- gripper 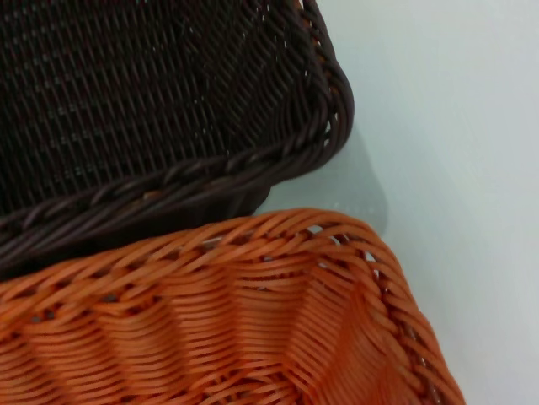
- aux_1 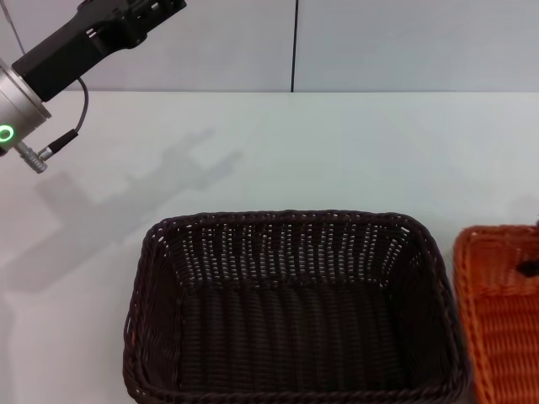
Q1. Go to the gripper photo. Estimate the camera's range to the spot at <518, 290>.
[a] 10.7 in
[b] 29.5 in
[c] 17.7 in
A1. [a] 10.7 in

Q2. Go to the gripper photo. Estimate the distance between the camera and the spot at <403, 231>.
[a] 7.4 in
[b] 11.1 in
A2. [b] 11.1 in

